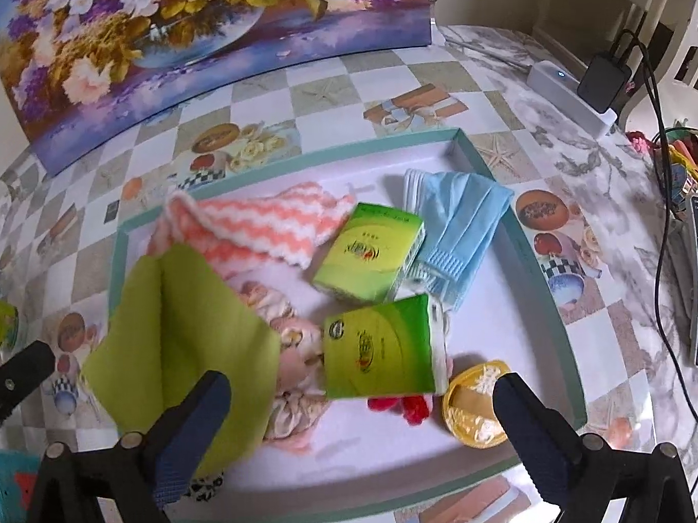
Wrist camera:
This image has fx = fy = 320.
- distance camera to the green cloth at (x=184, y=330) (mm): 151
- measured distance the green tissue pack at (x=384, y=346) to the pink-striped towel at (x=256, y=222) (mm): 103
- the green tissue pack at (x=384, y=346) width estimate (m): 0.048
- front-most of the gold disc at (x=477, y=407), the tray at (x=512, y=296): gold disc
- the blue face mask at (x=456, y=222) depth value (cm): 19.2
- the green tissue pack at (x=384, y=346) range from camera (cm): 15.1
